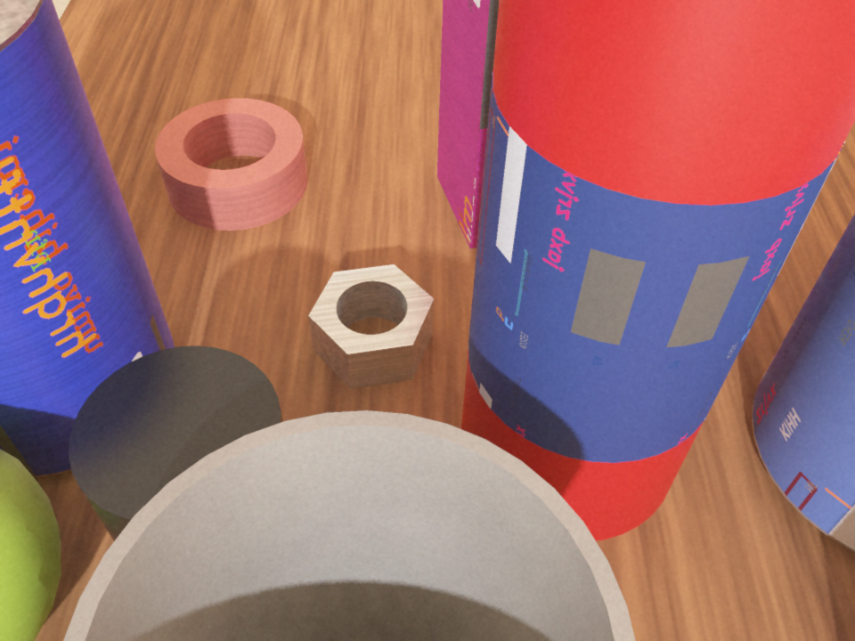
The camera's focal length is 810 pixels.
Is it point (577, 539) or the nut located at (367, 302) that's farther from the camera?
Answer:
the nut located at (367, 302)
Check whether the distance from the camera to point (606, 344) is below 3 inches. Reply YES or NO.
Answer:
NO
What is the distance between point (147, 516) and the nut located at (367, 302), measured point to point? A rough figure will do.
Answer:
5 inches
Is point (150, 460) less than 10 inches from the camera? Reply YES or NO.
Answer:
YES
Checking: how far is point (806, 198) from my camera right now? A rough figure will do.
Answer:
5 inches
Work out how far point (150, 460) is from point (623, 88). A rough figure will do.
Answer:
4 inches
